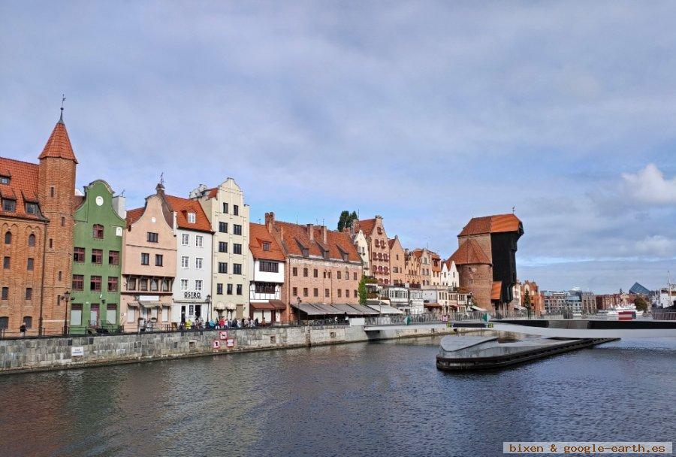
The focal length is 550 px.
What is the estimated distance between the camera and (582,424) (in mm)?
31469

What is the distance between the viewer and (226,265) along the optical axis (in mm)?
78500

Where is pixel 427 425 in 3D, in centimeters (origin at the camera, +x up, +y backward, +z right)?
(-1122, -3136, 511)

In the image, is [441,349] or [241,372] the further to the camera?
[441,349]

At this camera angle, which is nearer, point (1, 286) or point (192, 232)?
point (1, 286)

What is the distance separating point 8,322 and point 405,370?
38397 mm

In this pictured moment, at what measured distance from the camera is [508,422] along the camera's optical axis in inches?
1266

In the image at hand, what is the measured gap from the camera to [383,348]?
76438 mm

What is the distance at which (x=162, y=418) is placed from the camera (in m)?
31.8

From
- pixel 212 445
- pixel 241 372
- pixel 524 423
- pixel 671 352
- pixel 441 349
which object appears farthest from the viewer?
pixel 671 352

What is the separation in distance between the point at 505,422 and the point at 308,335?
47678 millimetres

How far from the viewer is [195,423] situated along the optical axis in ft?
101

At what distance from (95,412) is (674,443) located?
103 ft

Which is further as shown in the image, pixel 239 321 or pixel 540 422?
pixel 239 321

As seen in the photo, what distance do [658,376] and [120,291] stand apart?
55839 mm

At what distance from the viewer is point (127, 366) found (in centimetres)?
5256

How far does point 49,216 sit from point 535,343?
62.8m

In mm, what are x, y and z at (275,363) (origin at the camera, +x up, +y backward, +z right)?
(-13816, -56469, -6427)

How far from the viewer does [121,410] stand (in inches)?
1303

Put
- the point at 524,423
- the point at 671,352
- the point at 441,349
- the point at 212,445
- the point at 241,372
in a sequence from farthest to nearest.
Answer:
1. the point at 671,352
2. the point at 441,349
3. the point at 241,372
4. the point at 524,423
5. the point at 212,445

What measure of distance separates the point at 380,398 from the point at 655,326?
1990 inches

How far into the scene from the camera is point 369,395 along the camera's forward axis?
131ft

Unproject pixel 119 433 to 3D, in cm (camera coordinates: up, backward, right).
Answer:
(-1053, -2834, -1122)
